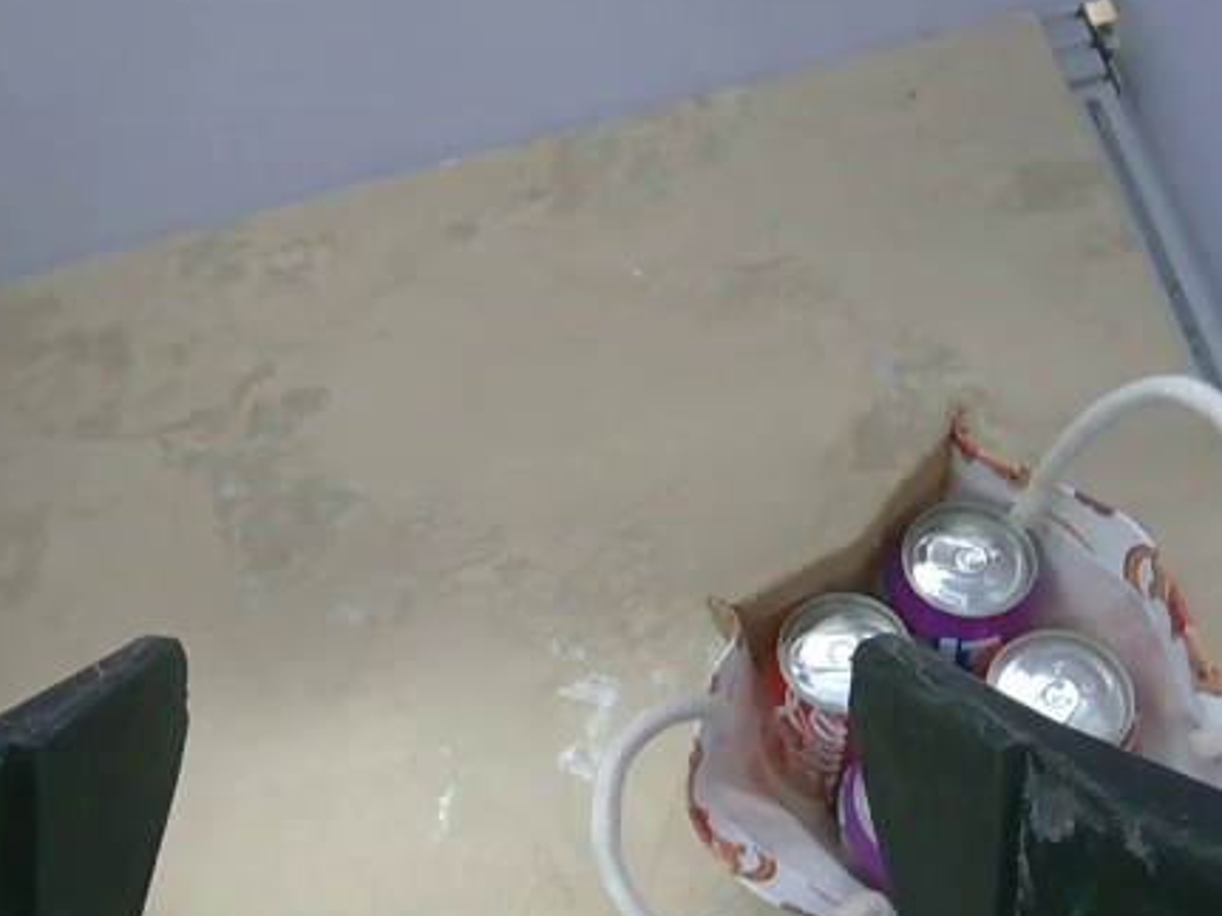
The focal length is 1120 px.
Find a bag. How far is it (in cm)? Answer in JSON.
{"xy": [1110, 588], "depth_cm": 44.5}
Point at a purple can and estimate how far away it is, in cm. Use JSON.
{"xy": [965, 565], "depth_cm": 46.4}
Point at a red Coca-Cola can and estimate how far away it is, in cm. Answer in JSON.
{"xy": [812, 659], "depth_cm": 46.1}
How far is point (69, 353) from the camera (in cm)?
82.8
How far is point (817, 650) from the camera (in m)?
0.461
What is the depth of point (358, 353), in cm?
75.5
